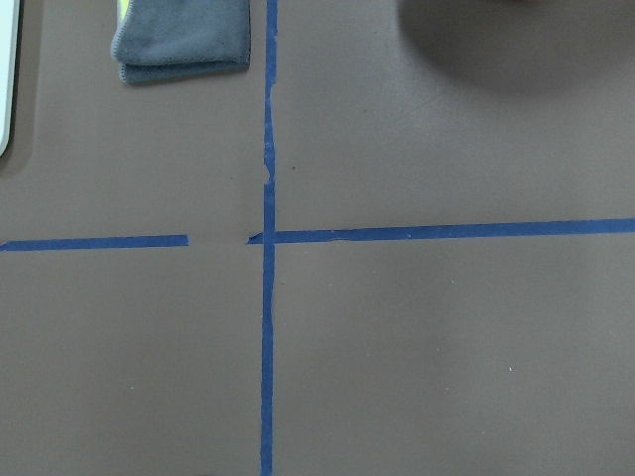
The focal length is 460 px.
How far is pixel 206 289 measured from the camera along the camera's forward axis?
383 mm

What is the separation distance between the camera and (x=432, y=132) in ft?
1.18

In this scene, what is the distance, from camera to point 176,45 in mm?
397

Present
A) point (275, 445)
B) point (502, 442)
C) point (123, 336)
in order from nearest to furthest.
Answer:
point (502, 442) → point (275, 445) → point (123, 336)

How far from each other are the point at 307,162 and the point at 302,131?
2.7cm

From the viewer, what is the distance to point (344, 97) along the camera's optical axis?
37.8cm

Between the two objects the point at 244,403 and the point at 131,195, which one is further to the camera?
the point at 131,195

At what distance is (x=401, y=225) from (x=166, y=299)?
0.21m

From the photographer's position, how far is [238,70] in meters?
0.40

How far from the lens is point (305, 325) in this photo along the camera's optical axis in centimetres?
36.4

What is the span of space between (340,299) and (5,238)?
0.32 meters

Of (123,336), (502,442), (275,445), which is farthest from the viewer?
(123,336)

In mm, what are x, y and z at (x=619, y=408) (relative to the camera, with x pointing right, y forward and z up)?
(208, 315, -118)

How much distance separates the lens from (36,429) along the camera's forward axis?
0.40 m

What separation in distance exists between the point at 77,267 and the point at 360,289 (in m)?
0.25

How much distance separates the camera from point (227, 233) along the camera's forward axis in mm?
385

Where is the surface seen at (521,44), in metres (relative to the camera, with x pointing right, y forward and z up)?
(0.157, 0.355, 0.149)

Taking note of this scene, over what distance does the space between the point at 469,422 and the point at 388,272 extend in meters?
0.12

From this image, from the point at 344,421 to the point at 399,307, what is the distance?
0.317 feet

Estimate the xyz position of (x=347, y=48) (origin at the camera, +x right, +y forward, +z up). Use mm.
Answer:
(24, 383, 157)

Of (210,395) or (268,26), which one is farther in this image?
(268,26)

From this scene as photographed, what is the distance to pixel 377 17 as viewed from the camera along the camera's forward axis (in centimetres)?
38.0
